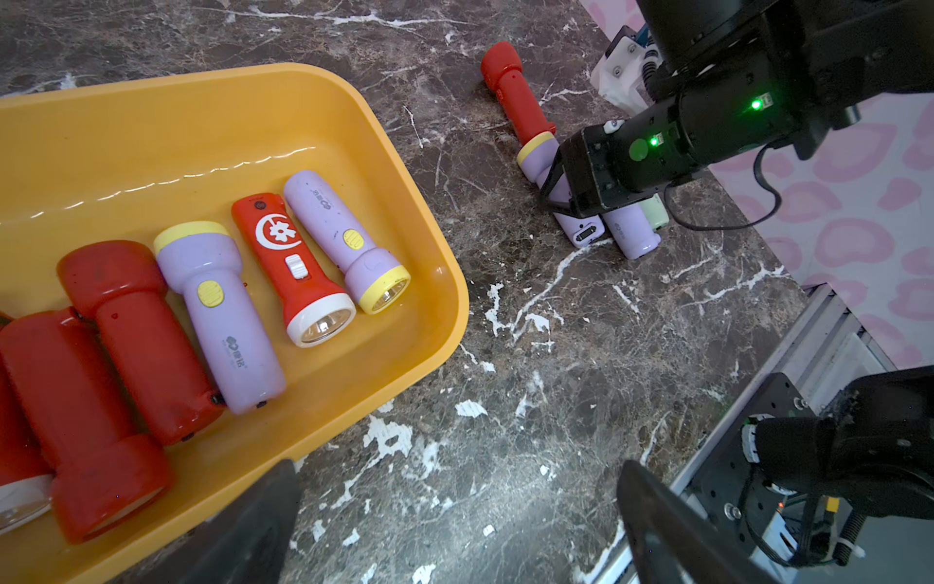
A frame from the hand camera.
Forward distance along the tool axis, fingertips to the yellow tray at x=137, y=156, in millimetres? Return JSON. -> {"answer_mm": 192}
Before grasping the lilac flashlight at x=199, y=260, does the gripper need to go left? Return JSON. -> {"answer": true}
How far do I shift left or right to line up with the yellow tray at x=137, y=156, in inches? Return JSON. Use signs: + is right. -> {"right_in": -9.2}
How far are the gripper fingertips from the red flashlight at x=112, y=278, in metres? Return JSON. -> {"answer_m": 0.234}
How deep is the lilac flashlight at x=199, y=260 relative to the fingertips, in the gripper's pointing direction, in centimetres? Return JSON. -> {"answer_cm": 13.5}
